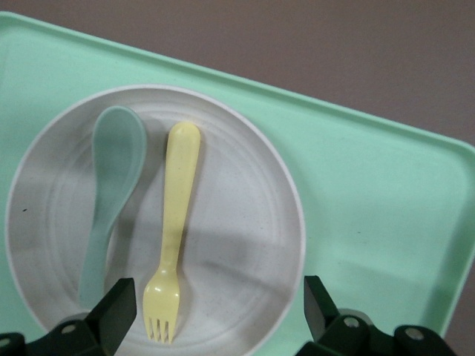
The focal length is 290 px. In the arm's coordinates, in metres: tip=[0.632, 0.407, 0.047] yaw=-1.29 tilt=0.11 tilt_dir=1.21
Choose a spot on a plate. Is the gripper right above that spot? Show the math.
Plate: pixel (243, 255)
Spot straight below the gripper: (229, 259)
Offset right in the image: about 0.009 m
Offset up in the image: about 0.003 m
Image right, in the arm's axes = (cos(yaw), sin(yaw)) = (cos(-1.29), sin(-1.29)) = (0.277, -0.961)
Image up, in the arm's axes = (-sin(yaw), cos(yaw)) = (0.961, 0.277)
Move = offset right * image right + offset up * image up = 0.009 * (0.277, -0.961) + 0.003 * (0.961, 0.277) = (0.005, -0.008) m
New position = tip + move = (0.632, 0.407) + (0.005, -0.008) = (0.637, 0.399) m
Distance to move = sqrt(0.005^2 + (-0.008)^2) = 0.009 m
Lined up (within 0.02 m)? 0.009 < 0.02, so yes
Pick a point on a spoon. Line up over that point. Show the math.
Spoon: pixel (119, 136)
Spot straight below the gripper: (229, 259)
Offset right in the image: about -0.068 m
Offset up in the image: about 0.087 m
Image right, in the arm's axes = (cos(yaw), sin(yaw)) = (cos(-1.29), sin(-1.29)) = (0.277, -0.961)
Image up, in the arm's axes = (-sin(yaw), cos(yaw)) = (0.961, 0.277)
Move = offset right * image right + offset up * image up = -0.068 * (0.277, -0.961) + 0.087 * (0.961, 0.277) = (0.065, 0.089) m
New position = tip + move = (0.632, 0.407) + (0.065, 0.089) = (0.697, 0.496) m
Distance to move = sqrt(0.065^2 + 0.089^2) = 0.110 m
Already lined up (within 0.02 m)? 0.110 >= 0.02, so no
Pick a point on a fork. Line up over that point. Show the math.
Fork: pixel (162, 289)
Spot straight below the gripper: (229, 259)
Offset right in the image: about -0.047 m
Offset up in the image: about -0.019 m
Image right, in the arm's axes = (cos(yaw), sin(yaw)) = (cos(-1.29), sin(-1.29)) = (0.277, -0.961)
Image up, in the arm's axes = (-sin(yaw), cos(yaw)) = (0.961, 0.277)
Move = offset right * image right + offset up * image up = -0.047 * (0.277, -0.961) + (-0.019) * (0.961, 0.277) = (-0.031, 0.040) m
New position = tip + move = (0.632, 0.407) + (-0.031, 0.040) = (0.601, 0.447) m
Distance to move = sqrt((-0.031)^2 + 0.040^2) = 0.051 m
Already lined up (within 0.02 m)? 0.051 >= 0.02, so no
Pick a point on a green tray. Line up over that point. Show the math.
Green tray: pixel (384, 187)
Spot straight below the gripper: (229, 259)
Offset right in the image: about 0.107 m
Offset up in the image: about 0.051 m
Image right, in the arm's axes = (cos(yaw), sin(yaw)) = (cos(-1.29), sin(-1.29)) = (0.277, -0.961)
Image up, in the arm's axes = (-sin(yaw), cos(yaw)) = (0.961, 0.277)
Move = offset right * image right + offset up * image up = 0.107 * (0.277, -0.961) + 0.051 * (0.961, 0.277) = (0.079, -0.089) m
New position = tip + move = (0.632, 0.407) + (0.079, -0.089) = (0.711, 0.318) m
Distance to move = sqrt(0.079^2 + (-0.089)^2) = 0.119 m
Already lined up (within 0.02 m)? 0.119 >= 0.02, so no
